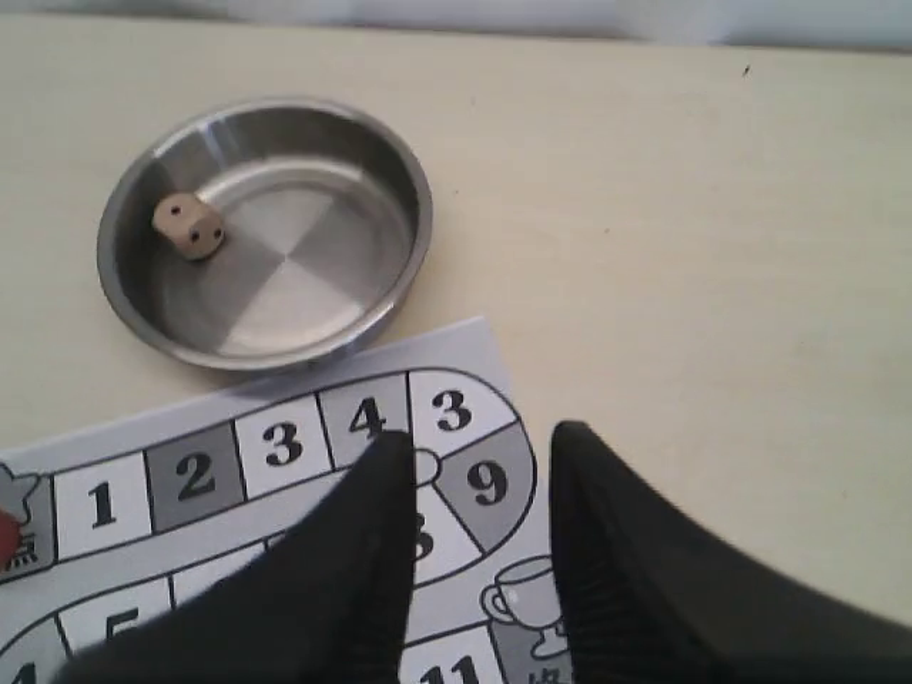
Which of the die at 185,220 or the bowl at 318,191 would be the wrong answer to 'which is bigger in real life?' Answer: the die
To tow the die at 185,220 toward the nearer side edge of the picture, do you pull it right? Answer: no
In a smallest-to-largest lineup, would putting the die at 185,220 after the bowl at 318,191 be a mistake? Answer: yes
